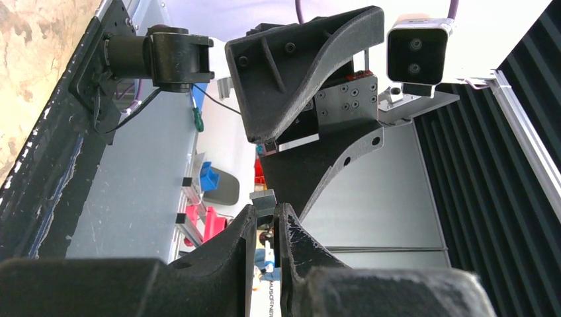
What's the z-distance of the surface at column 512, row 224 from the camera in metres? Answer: 2.60
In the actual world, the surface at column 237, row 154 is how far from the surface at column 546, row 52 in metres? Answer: 2.81
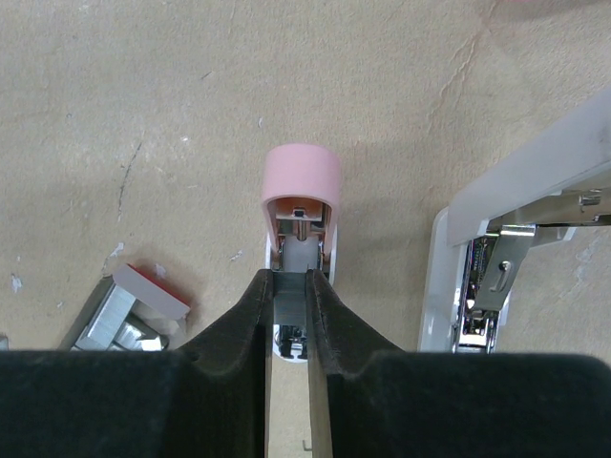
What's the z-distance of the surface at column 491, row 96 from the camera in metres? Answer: 0.17
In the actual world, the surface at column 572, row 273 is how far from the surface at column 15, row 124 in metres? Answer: 0.25
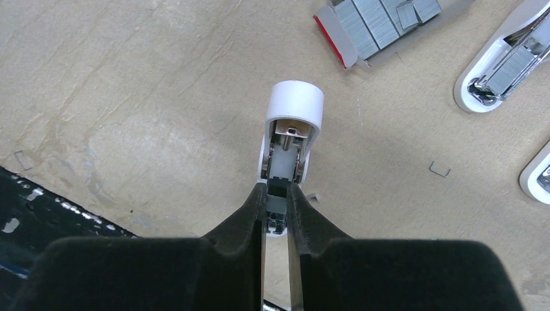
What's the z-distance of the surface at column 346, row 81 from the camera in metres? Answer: 0.17
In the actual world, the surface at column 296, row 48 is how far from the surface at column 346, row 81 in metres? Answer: 0.04
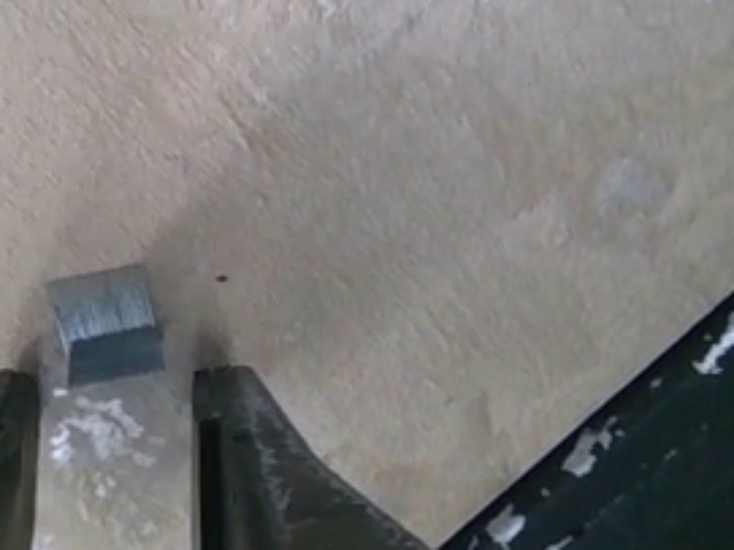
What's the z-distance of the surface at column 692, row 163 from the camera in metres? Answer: 0.15
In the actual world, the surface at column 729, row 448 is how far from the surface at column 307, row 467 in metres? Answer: 0.09
